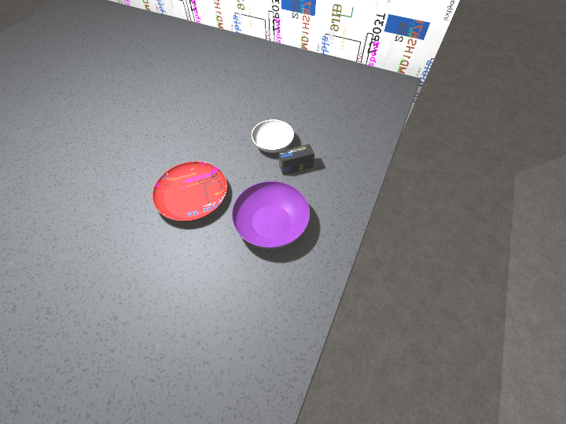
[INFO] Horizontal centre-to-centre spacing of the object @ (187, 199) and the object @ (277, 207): 16.6 centimeters
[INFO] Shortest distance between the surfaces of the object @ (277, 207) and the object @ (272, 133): 8.4 centimeters
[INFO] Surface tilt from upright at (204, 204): 90 degrees
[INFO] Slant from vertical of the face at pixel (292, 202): 56 degrees
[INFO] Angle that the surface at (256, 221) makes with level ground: 1 degree
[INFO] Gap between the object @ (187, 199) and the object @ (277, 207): 2.9 centimeters
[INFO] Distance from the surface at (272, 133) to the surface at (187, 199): 23.9 centimeters
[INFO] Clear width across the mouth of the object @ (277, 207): 13.4 centimeters
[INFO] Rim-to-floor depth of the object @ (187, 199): 1.6 centimeters
